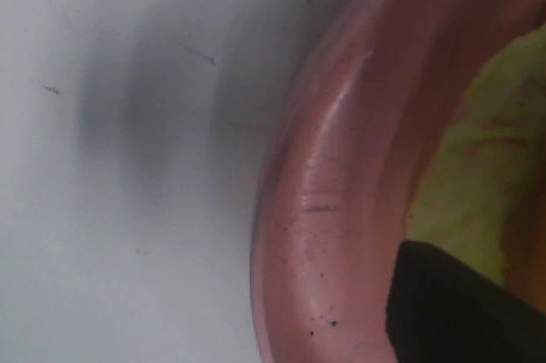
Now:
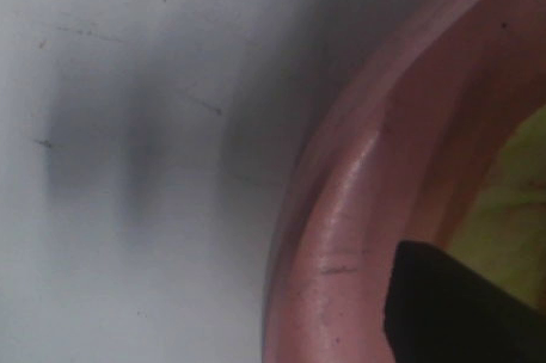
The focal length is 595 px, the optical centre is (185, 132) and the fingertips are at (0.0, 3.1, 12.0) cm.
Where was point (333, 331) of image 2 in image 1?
[317, 266]
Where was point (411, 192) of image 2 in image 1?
[389, 133]
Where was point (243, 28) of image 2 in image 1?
out of view
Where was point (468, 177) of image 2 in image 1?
[438, 118]
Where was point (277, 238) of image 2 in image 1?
[261, 178]
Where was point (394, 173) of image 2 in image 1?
[372, 117]
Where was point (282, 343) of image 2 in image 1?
[270, 276]
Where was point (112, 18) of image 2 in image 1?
out of view
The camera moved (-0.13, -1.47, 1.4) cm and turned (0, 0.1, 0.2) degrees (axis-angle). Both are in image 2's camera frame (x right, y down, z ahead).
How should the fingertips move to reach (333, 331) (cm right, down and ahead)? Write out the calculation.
Same point in image 1: (317, 266)
Lens distortion: small
With the camera's turn undone = (317, 266) rotated by (0, -0.1, -0.2) degrees = (316, 265)
Parallax in y = 265 - 331 = -66 px
Pixels from centre = 265 - 132 = 133 px
Depth = (focal length * move down - pixels from centre * move ahead) / parallax = (595 * (-1.47) - 133 * 1.4) / (-66) = (-874.65 - 186.2) / (-66) = -1060.85 / (-66) = 16.1 cm
Right of the camera = (x - centre x) * depth / focal length = (333 - 185) * 16.1 / 595 = 4.0 cm
Down from the camera = (y - centre y) * depth / focal length = (331 - 132) * 16.1 / 595 = 5.4 cm
Offset = (right, down, depth) - fingertips = (4.0, 5.4, 16.1) - (0.0, 3.1, 12.0) = (4.0, 2.3, 4.1) cm
Between the fingers? no
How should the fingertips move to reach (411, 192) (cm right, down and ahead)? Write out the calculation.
Same point in image 1: (389, 133)
Lens distortion: small
With the camera's turn undone = (389, 133) rotated by (0, -0.1, -0.2) degrees = (388, 132)
Parallax in y = 132 - 192 = -60 px
Pixels from centre = 132 - 132 = 0 px
Depth = (focal length * move down - pixels from centre * move ahead) / parallax = (595 * (-1.47) - 0 * 1.4) / (-60) = (-874.65 - 0) / (-60) = -874.65 / (-60) = 14.6 cm
Right of the camera = (x - centre x) * depth / focal length = (411 - 185) * 14.6 / 595 = 5.5 cm
Down from the camera = (y - centre y) * depth / focal length = (192 - 132) * 14.6 / 595 = 1.5 cm
Offset = (right, down, depth) - fingertips = (5.5, 1.5, 14.6) - (0.0, 3.1, 12.0) = (5.5, -1.6, 2.6) cm
Between the fingers? no
